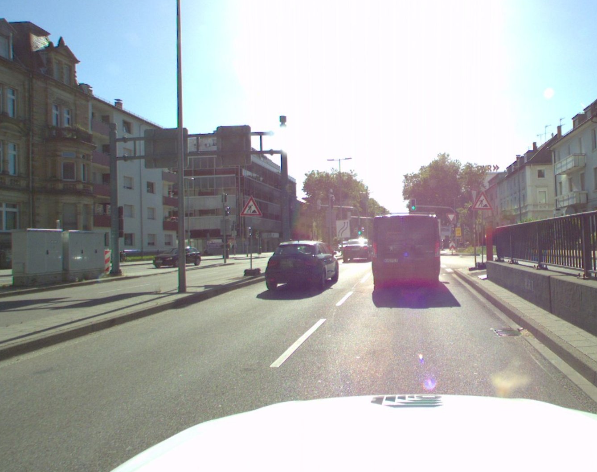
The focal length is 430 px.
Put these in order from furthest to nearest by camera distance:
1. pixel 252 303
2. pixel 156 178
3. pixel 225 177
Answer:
pixel 225 177 > pixel 156 178 > pixel 252 303

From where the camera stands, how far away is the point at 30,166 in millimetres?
36939

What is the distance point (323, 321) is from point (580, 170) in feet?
130

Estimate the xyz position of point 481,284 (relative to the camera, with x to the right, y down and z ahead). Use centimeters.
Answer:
(508, 133, 1117)

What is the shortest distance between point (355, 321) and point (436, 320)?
56.9 inches

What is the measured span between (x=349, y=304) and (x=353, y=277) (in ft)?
22.3

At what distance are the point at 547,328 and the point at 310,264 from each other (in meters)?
7.37

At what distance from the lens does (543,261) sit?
307 inches

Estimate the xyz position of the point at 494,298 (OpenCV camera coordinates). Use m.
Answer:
(4.31, 1.36, 8.77)

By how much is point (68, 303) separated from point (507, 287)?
37.5 feet

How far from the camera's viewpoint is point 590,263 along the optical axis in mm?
5660

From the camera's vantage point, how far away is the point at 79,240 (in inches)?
860

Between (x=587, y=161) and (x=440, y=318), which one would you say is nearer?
(x=440, y=318)

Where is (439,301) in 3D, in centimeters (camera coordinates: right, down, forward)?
(325, 149, 942)

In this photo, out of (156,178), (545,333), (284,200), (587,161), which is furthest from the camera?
(156,178)

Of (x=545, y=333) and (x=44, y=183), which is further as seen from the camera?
(x=44, y=183)

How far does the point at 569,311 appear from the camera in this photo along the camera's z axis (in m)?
5.72

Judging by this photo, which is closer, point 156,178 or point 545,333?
point 545,333

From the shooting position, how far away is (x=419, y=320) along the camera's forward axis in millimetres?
7594

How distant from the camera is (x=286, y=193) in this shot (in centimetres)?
2174

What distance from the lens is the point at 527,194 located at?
5501 cm

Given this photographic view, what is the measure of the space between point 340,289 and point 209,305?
12.4 feet

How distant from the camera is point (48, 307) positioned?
12.7 meters
